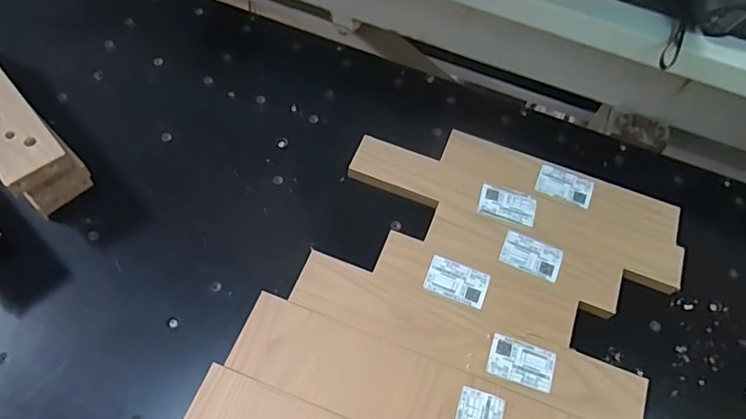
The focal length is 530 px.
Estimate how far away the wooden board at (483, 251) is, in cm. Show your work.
Edge pixels: (430, 223), (620, 289)
Actual size ≈ 20.7 cm
Apparent size = √((620 - 430)² + (289 - 223)²) = 201 px
Distance = focal length · actual size / apparent size = 530 · 20.7 / 201 = 54.6 cm
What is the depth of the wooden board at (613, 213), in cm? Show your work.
Edge pixels: (363, 136), (684, 254)
Actual size ≈ 36.8 cm
Apparent size = √((684 - 363)² + (254 - 136)²) = 342 px
Distance = focal length · actual size / apparent size = 530 · 36.8 / 342 = 57.0 cm
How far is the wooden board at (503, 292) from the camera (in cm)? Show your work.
Edge pixels: (382, 248), (572, 329)
Actual size ≈ 20.6 cm
Apparent size = √((572 - 382)² + (329 - 248)²) = 207 px
Distance = focal length · actual size / apparent size = 530 · 20.6 / 207 = 52.7 cm
